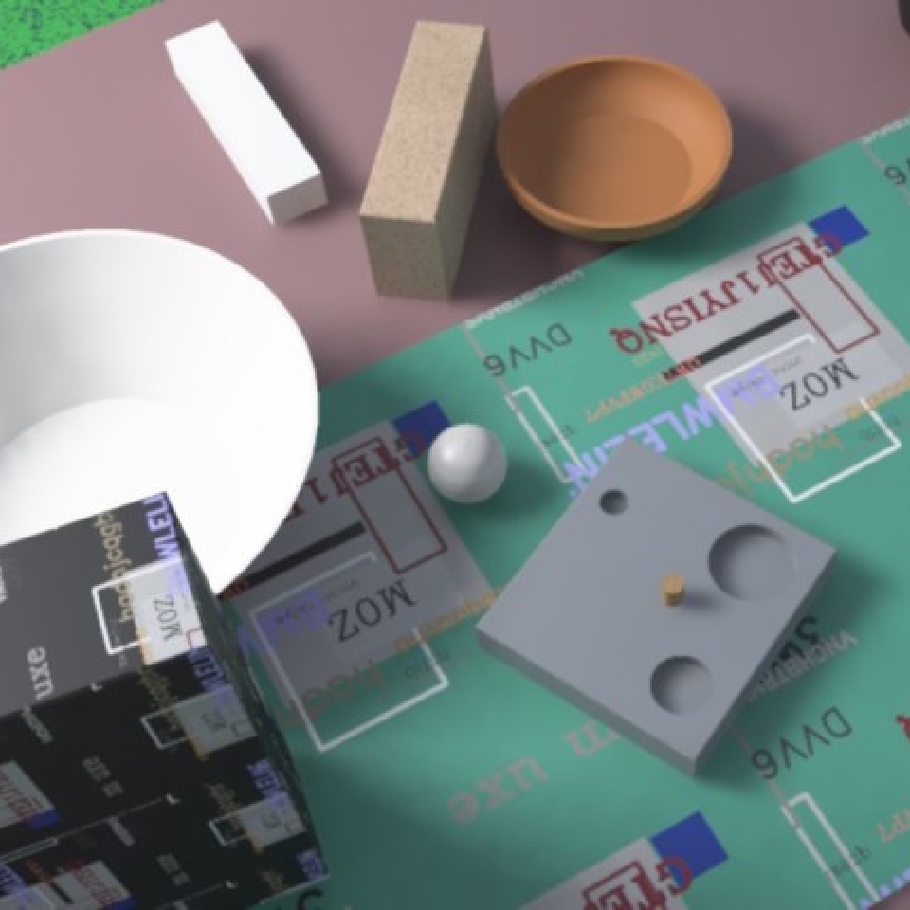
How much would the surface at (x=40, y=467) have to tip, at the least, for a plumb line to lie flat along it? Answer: 90 degrees.
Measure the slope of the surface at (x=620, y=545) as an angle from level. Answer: 0 degrees.
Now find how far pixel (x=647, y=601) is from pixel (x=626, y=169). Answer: 183 mm.
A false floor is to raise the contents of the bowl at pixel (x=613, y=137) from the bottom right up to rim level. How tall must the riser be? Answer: 17 mm.
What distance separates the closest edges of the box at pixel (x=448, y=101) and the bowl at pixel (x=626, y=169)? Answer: 8 mm.
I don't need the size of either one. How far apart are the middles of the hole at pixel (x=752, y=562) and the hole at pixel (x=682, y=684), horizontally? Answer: 46 mm.
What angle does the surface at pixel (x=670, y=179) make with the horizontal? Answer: 0 degrees.
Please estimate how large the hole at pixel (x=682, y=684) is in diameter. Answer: 19 mm.
